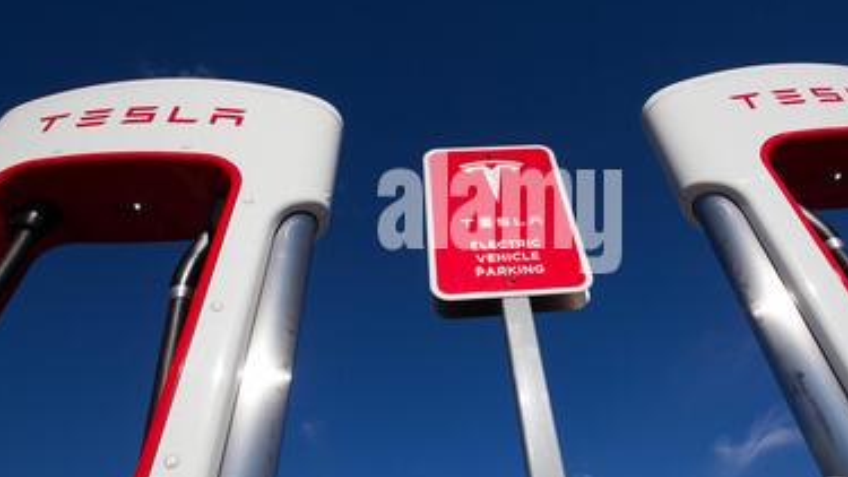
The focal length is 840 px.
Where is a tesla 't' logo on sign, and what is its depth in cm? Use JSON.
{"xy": [491, 172], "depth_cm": 170.4}
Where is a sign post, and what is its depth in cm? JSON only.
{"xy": [512, 276], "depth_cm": 147.3}
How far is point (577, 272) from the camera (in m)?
1.493
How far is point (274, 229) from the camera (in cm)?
167.2
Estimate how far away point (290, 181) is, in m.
1.745
